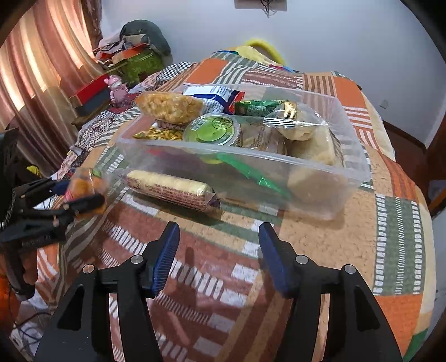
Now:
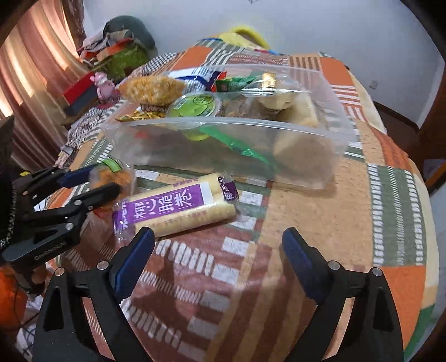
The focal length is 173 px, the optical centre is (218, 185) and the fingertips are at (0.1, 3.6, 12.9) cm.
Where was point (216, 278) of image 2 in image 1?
[224, 302]
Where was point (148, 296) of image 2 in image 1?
[158, 314]
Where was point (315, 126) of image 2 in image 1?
[331, 161]
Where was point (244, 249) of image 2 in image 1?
[253, 276]
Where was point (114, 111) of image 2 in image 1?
[128, 119]
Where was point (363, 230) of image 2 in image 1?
[366, 261]
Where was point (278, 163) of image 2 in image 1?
[291, 194]
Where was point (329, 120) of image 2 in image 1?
[342, 149]
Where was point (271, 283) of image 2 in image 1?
[275, 309]
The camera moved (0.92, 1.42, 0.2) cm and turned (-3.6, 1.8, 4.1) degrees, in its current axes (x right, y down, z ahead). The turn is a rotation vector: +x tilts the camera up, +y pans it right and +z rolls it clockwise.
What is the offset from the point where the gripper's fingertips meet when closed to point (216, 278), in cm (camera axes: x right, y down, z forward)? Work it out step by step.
Same point in image 1: (224, 302)
Lens distortion: too large to triangulate
Estimated depth ≈ 12.1 cm
Right of the camera ≈ -0.1 cm
Down from the camera ≈ 7.3 cm
From the fingertips = (right, down, depth) - fingertips = (-0.1, 7.3, 12.1) - (0.1, 3.6, 12.9) = (-0.2, 3.7, -0.8) cm
Between the fingers? no
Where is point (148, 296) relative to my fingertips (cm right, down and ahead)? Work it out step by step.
Same point in image 1: (158, 314)
Lens distortion: too large to triangulate
Estimated depth ≈ 11.5 cm
Right of the camera ≈ -5.9 cm
Down from the camera ≈ 9.5 cm
From the fingertips = (right, down, depth) - fingertips = (-5.9, 9.5, 11.5) - (0.1, 3.6, 12.9) = (-6.0, 5.9, -1.4) cm
Between the fingers? no
